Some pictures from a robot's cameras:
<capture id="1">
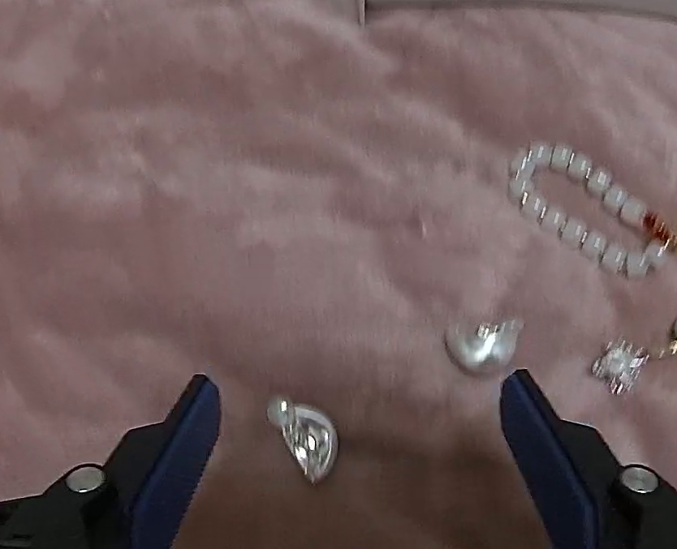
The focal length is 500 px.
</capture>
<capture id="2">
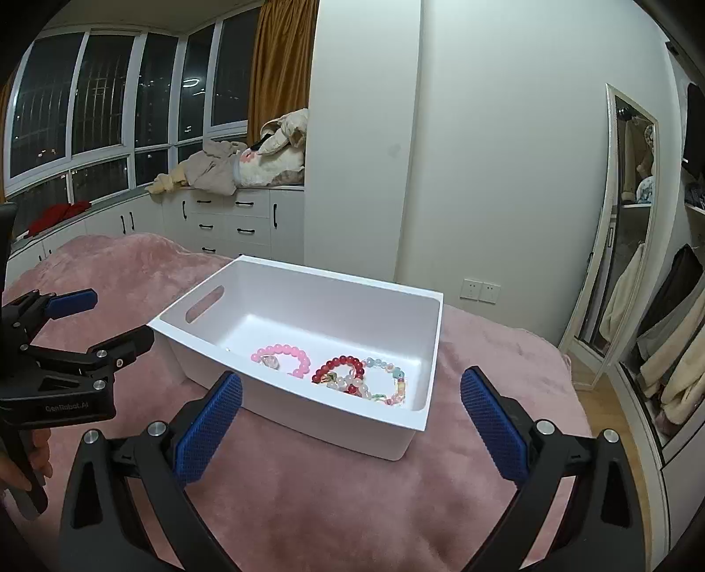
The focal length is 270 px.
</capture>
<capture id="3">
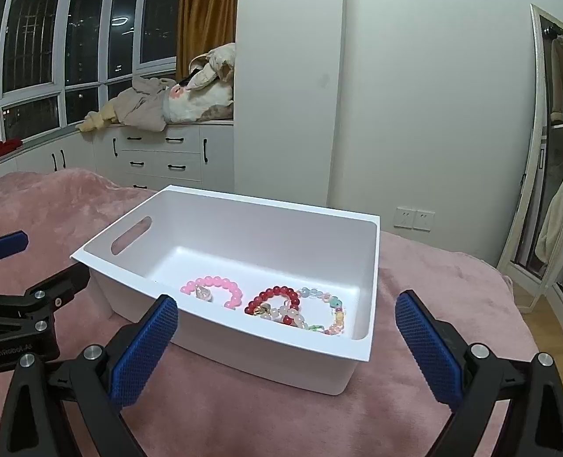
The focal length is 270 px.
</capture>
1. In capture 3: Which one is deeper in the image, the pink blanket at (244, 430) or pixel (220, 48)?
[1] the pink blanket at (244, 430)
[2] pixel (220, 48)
[2]
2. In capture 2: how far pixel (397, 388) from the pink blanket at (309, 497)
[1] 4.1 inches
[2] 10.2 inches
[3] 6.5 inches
[3]
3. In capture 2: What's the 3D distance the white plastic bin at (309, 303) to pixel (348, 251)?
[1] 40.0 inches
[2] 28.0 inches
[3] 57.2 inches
[2]
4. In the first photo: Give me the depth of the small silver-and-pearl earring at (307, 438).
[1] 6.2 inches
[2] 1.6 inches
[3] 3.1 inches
[1]
